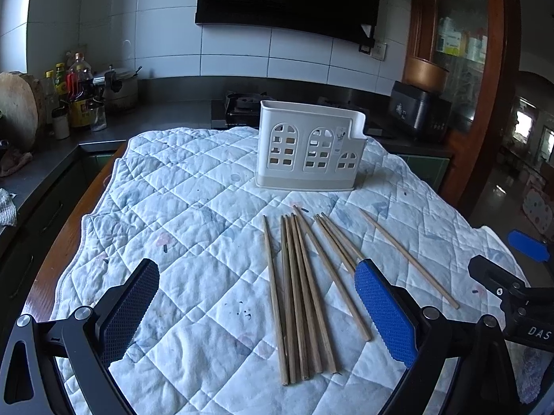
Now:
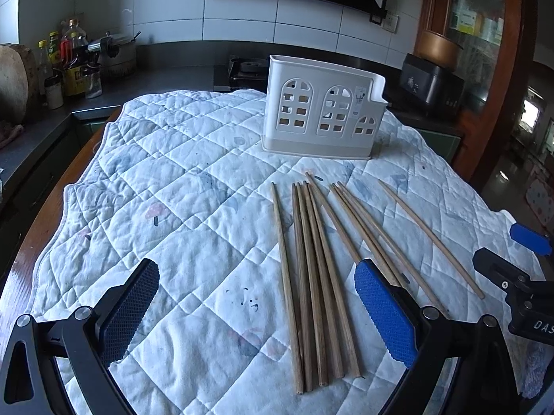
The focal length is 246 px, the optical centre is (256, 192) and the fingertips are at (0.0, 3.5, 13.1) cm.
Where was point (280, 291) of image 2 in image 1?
[269, 304]
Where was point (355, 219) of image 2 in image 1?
[335, 245]
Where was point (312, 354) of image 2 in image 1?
[295, 354]
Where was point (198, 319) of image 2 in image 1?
[202, 327]
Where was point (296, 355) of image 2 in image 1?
[282, 354]
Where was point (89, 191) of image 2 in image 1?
[104, 221]
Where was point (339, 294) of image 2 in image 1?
[318, 307]
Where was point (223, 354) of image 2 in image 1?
[223, 353]
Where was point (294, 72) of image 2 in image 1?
[281, 117]
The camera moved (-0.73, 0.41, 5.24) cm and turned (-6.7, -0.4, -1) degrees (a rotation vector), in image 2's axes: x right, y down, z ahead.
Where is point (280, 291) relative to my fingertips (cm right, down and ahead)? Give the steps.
In image 1: (269, 304)
Lens distortion: too large to triangulate
Depth by eye ≈ 19.9 cm
Right of the camera ≈ 2.1 cm
Down from the camera ≈ 8.6 cm
From the fingertips = (right, down, depth) - fingertips = (2.1, 8.6, 19.9) - (0.0, 3.5, 13.1) = (2.1, 5.1, 6.8) cm
Would closing now pinch that exact spot? no
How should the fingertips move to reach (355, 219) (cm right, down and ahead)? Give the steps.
In image 1: (335, 245)
Lens distortion: too large to triangulate
Depth by eye ≈ 27.0 cm
Right of the camera ≈ 11.6 cm
Down from the camera ≈ 3.3 cm
From the fingertips = (right, down, depth) - fingertips = (11.6, 3.3, 27.0) - (0.0, 3.5, 13.1) = (11.6, -0.2, 13.9) cm
Would closing now pinch that exact spot? no
